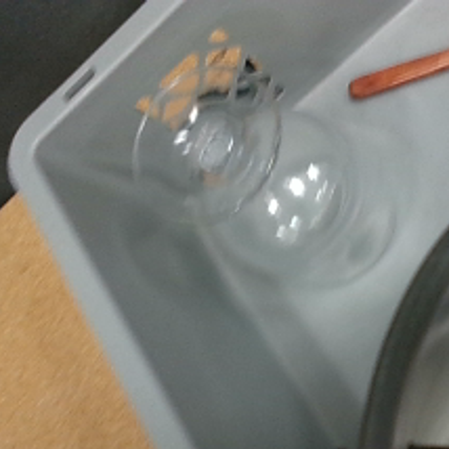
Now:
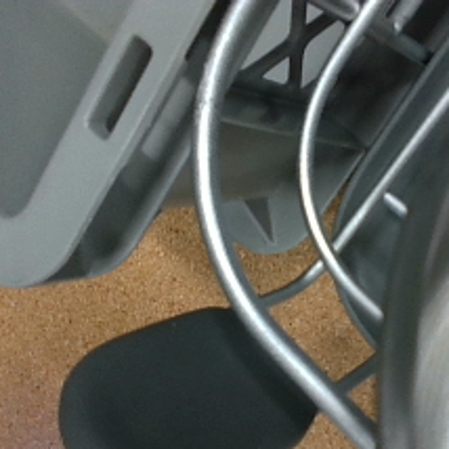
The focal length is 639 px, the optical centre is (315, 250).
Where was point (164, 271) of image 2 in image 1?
out of view
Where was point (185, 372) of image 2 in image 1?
out of view
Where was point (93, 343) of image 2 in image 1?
out of view
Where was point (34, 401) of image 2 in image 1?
out of view
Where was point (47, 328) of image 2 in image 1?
out of view
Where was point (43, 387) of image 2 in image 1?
out of view
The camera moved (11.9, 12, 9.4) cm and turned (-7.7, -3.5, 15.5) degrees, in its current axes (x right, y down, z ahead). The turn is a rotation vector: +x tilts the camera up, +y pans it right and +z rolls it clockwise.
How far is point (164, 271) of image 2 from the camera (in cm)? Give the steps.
In image 1: out of view, so can't triangulate
Depth ≈ 33.0 cm
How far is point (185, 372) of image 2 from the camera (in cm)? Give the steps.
In image 1: out of view, so can't triangulate
Depth ≈ 12.8 cm
